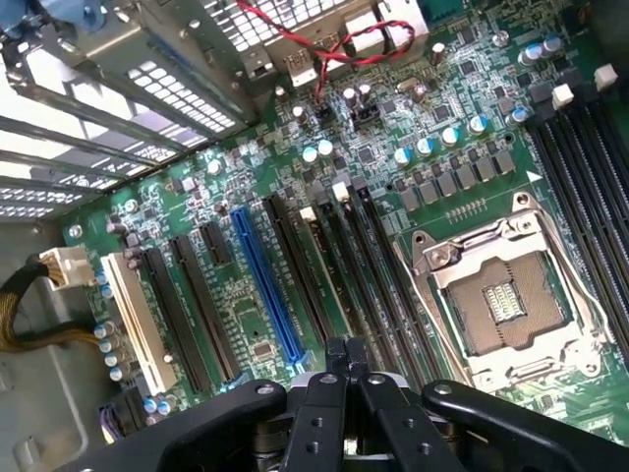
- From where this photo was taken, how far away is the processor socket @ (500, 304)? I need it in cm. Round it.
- 20 centimeters.
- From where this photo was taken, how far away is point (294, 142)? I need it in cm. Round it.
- 22 centimeters.
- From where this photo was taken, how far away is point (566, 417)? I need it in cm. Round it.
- 20 centimeters.
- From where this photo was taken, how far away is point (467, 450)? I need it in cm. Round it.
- 10 centimeters.
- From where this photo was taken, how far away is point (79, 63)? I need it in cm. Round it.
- 12 centimeters.
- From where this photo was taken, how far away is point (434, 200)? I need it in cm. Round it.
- 20 centimeters.
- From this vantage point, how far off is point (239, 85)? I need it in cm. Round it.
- 21 centimeters.
